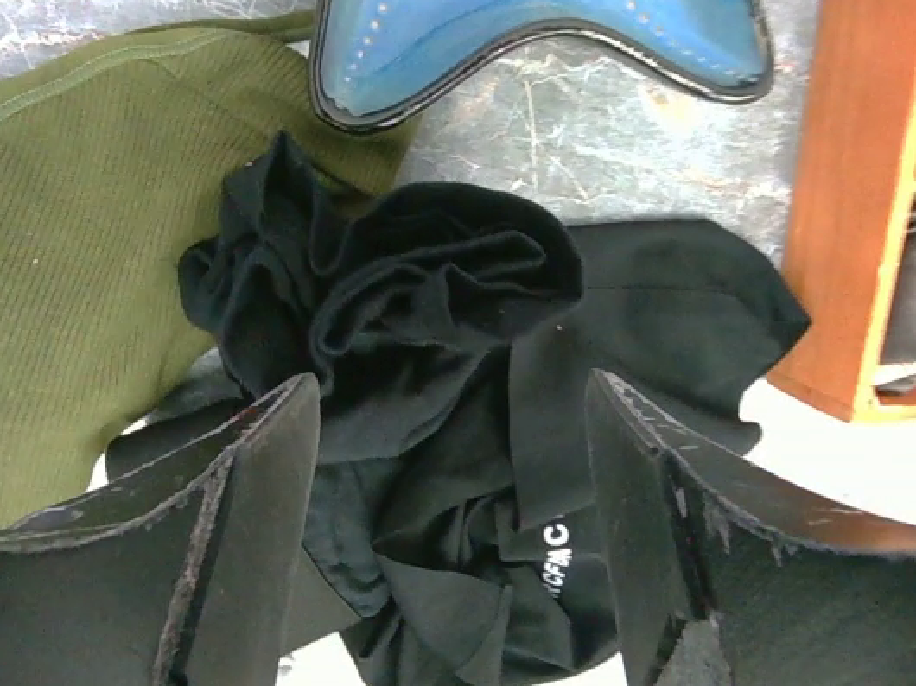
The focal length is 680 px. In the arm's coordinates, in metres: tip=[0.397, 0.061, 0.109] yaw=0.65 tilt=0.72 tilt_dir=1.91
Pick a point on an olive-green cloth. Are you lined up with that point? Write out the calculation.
Olive-green cloth: pixel (54, 251)
Spot straight below the gripper: (421, 352)
Error right in the picture ≈ -0.094 m
Error up in the picture ≈ 0.027 m
Picture right, in the arm's axes = (cos(yaw), sin(yaw)) = (cos(0.65), sin(0.65)) = (0.796, 0.605)
Picture up, in the arm's axes = (-sin(yaw), cos(yaw)) = (-0.605, 0.796)
Move = error right × picture right + error up × picture up = -0.094 × (0.796, 0.605) + 0.027 × (-0.605, 0.796) = (-0.091, -0.035) m
Target = tip + move = (0.397, 0.061) + (-0.091, -0.035) = (0.306, 0.026) m
Distance to move = √((-0.091)² + (-0.035)²) = 0.097 m
Lined up (within 0.02 m)? 0.097 ≥ 0.02, so no
